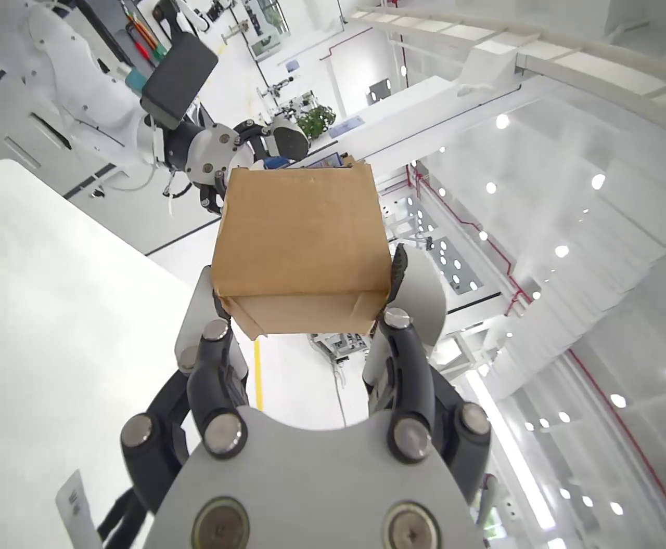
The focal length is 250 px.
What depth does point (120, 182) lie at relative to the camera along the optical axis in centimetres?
87.5

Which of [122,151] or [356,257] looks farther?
[122,151]

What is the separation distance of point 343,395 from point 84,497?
4.457 m

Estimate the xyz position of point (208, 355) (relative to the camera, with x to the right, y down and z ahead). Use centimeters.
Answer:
(-3.5, 2.8, 7.9)

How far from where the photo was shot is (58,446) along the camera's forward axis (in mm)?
399

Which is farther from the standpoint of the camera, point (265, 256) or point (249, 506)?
point (265, 256)

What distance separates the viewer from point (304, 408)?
9.340 ft

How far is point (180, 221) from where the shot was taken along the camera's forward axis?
1038mm

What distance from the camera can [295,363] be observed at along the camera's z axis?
3.128 meters

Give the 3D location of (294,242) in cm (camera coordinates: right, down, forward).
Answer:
(-1.2, -1.1, 10.7)

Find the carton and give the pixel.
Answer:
(298, 234)

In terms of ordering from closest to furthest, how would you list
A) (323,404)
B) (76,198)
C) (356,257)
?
(356,257) < (76,198) < (323,404)

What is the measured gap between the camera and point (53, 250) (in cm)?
52.3

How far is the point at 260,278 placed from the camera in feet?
0.328

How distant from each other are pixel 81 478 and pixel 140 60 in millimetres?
1082

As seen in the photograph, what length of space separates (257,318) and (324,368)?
14.121 ft

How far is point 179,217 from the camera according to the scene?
1.027m

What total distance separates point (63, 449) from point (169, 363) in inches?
12.05
